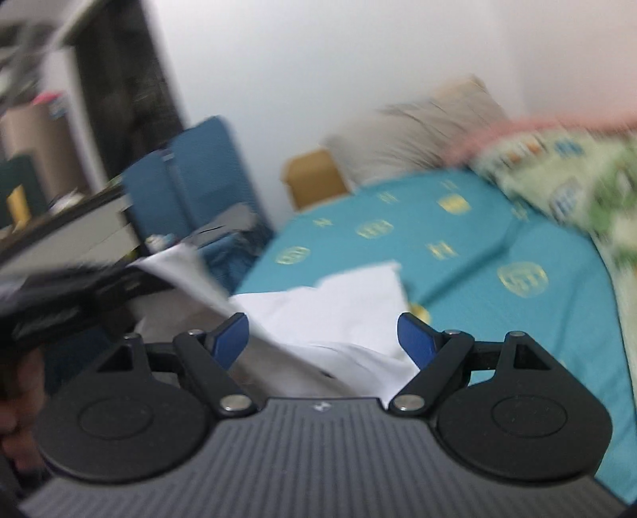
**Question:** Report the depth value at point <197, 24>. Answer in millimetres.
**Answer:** Roughly 1076 mm from the viewpoint.

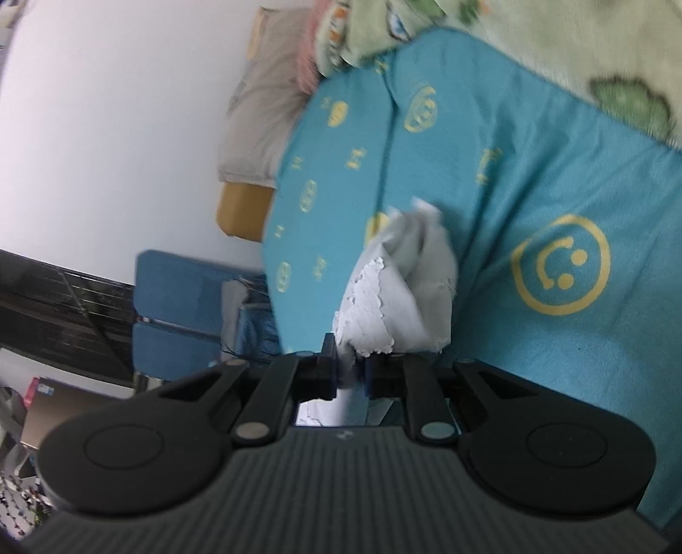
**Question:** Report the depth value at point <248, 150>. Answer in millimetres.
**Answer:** Roughly 1005 mm from the viewpoint.

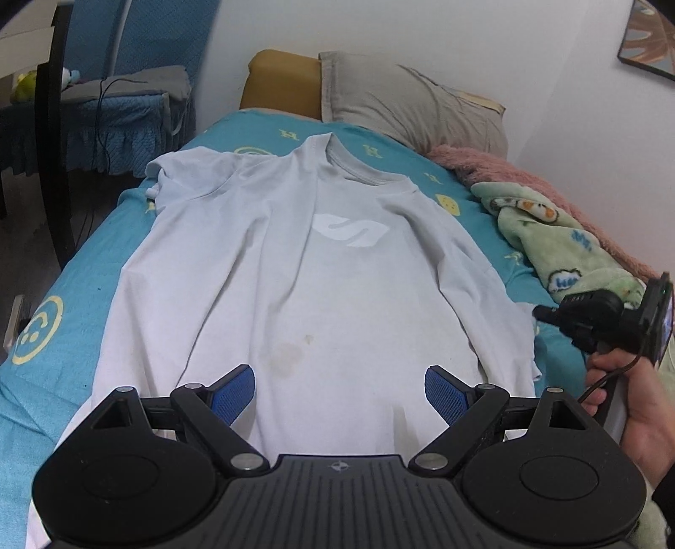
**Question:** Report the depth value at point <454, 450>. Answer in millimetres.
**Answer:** Roughly 64 mm from the viewpoint.

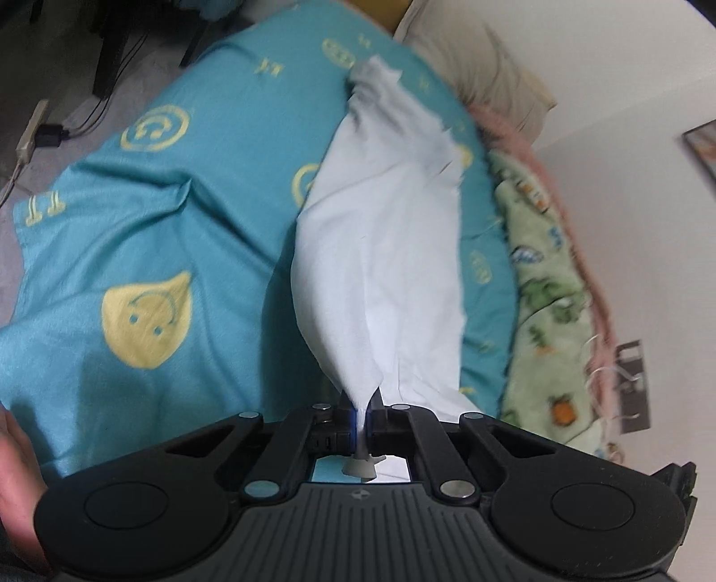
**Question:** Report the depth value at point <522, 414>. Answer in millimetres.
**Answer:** Roughly 505 mm from the viewpoint.

